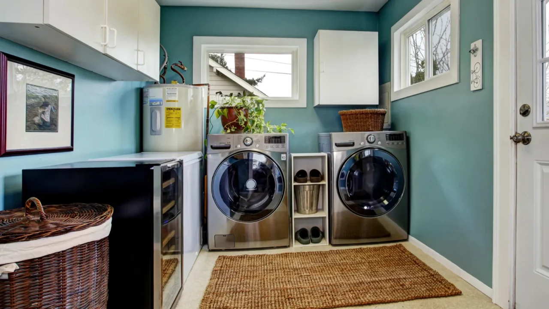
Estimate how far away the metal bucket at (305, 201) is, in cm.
227.7
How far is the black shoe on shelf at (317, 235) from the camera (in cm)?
226.4
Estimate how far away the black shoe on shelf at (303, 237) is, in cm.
229.9
